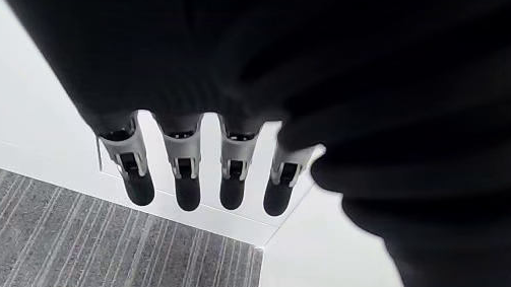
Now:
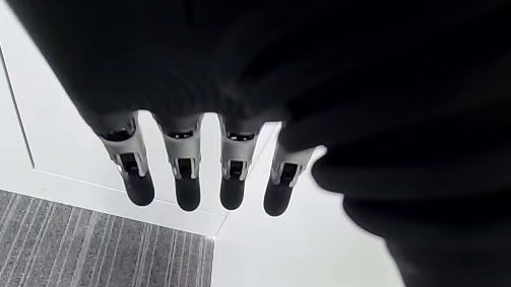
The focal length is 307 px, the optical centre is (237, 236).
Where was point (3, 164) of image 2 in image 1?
[73, 166]
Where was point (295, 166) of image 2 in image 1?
on the gripper
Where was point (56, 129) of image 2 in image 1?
hidden
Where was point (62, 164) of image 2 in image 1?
hidden
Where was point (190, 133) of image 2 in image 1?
on the gripper
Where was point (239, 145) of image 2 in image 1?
on the gripper
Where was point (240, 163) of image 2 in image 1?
on the gripper
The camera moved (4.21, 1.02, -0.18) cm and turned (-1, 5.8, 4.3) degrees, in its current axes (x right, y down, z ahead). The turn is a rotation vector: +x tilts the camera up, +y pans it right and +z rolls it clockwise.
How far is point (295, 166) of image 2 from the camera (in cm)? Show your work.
Match in image 1: it moves with the camera, so can't triangulate
Depth by eye ≈ 14.0 cm
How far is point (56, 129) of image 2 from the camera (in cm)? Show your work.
Match in image 1: hidden, so can't triangulate
Depth by eye ≈ 49.4 cm
